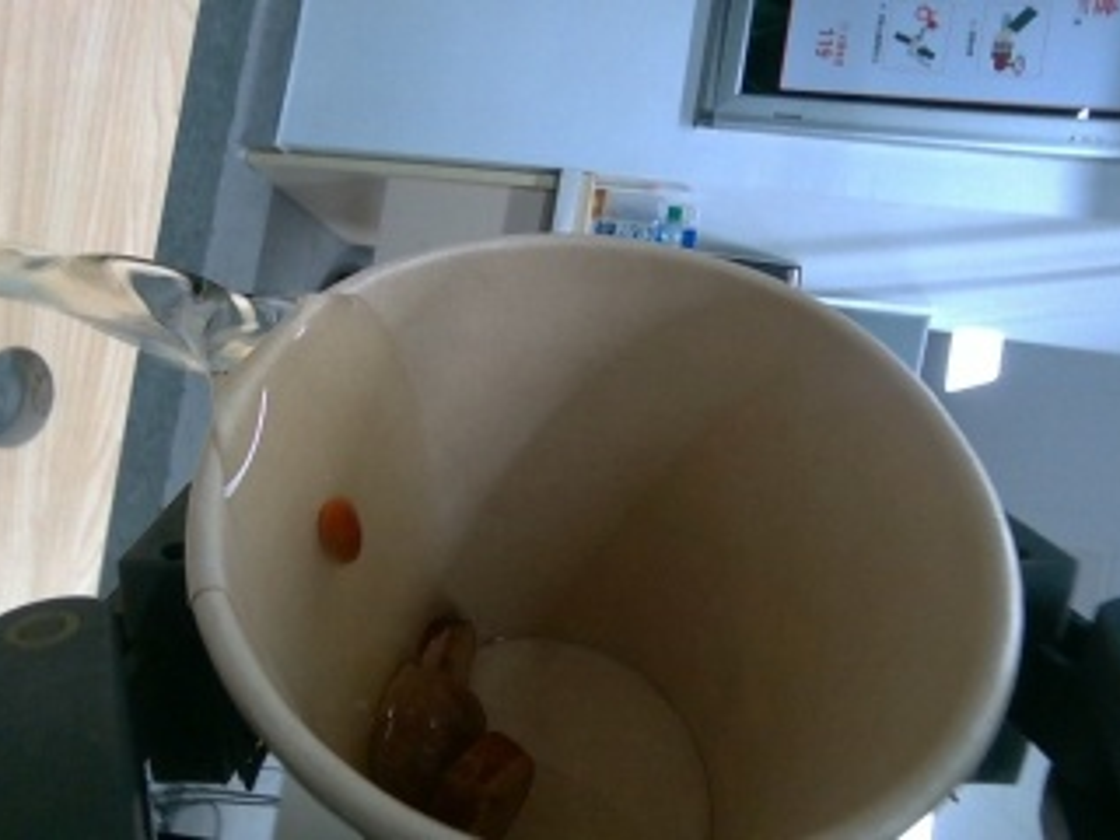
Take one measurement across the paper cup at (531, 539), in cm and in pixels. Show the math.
Real span ≈ 7.5 cm
Opposite edges: (187, 539), (1009, 539)
Span in the image = 1009 - 187 = 822 px
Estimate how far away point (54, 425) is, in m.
0.393
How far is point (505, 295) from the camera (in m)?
0.100
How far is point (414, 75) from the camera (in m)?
1.517
